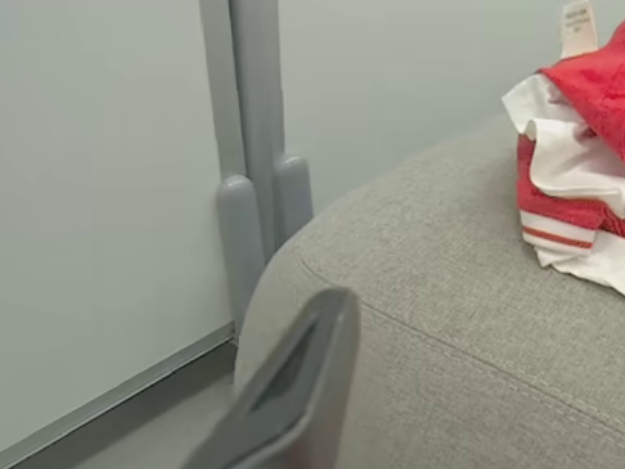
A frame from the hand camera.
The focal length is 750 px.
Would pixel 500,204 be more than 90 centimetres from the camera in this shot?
No.
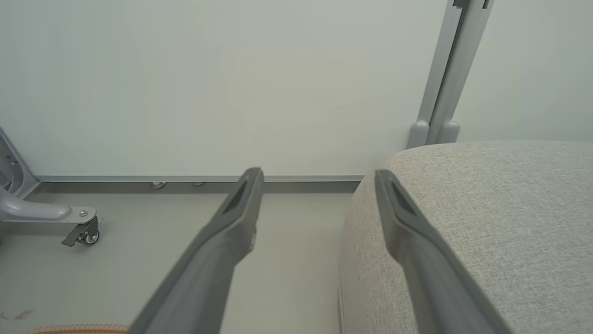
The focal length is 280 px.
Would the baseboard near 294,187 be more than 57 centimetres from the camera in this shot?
Yes.
